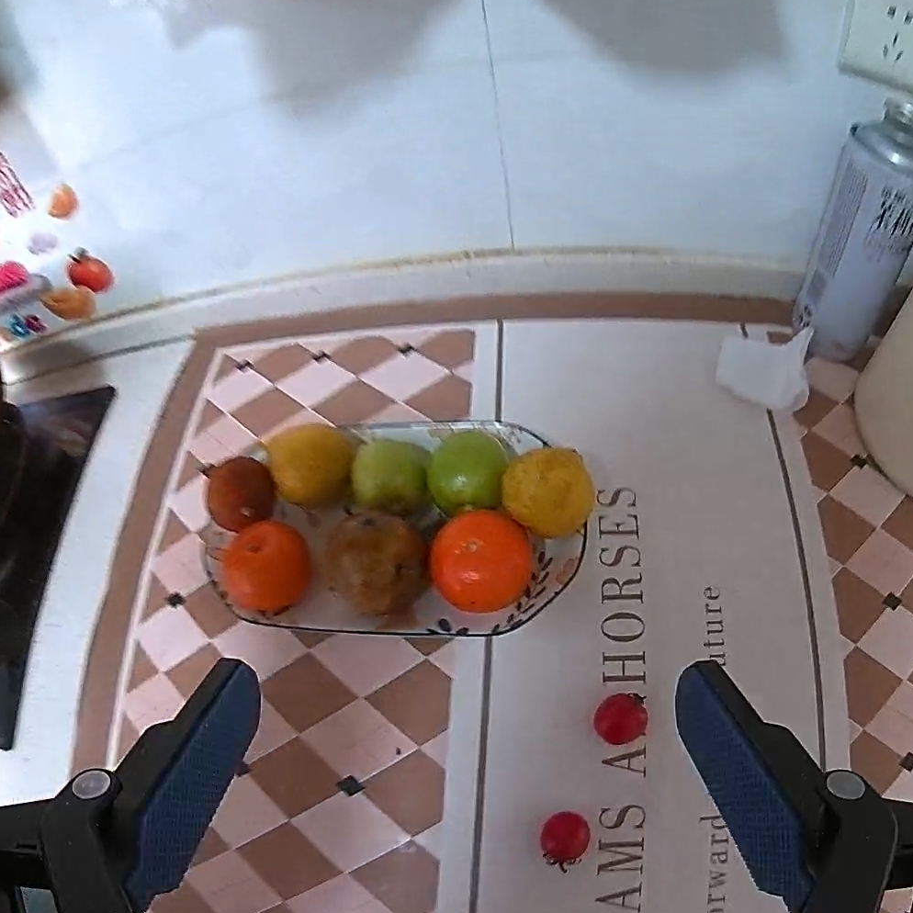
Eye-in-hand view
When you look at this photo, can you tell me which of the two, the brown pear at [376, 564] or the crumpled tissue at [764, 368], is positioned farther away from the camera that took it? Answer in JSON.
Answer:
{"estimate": "crumpled tissue"}
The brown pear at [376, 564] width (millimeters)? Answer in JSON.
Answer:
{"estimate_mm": 66}
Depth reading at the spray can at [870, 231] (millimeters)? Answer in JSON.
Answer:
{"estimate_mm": 306}
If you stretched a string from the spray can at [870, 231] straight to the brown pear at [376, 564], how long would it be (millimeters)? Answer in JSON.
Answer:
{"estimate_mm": 431}
